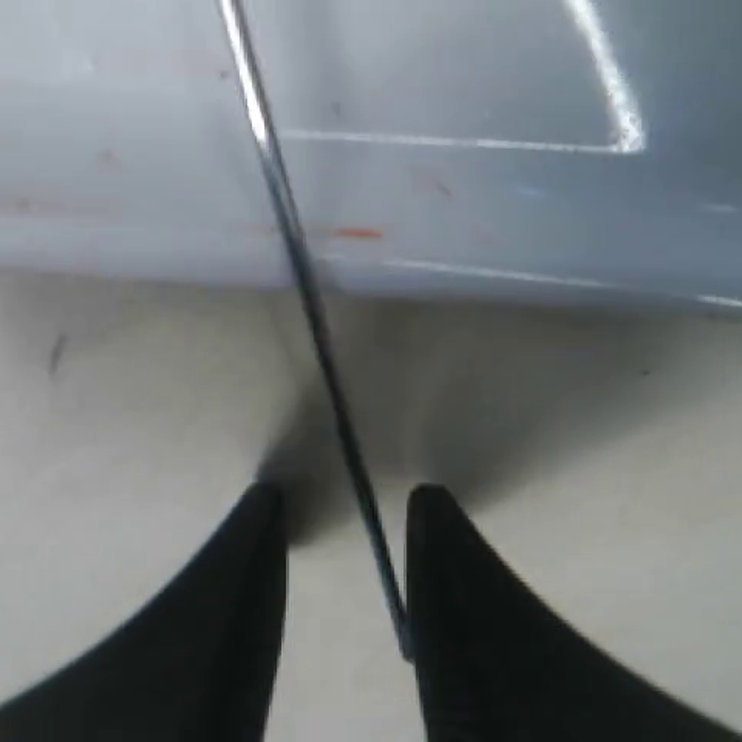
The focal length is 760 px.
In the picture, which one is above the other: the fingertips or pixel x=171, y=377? Pixel x=171, y=377 appears above the fingertips in the picture.
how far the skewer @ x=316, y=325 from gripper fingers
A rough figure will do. It's 4 cm.
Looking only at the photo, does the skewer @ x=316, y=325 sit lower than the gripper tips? No.
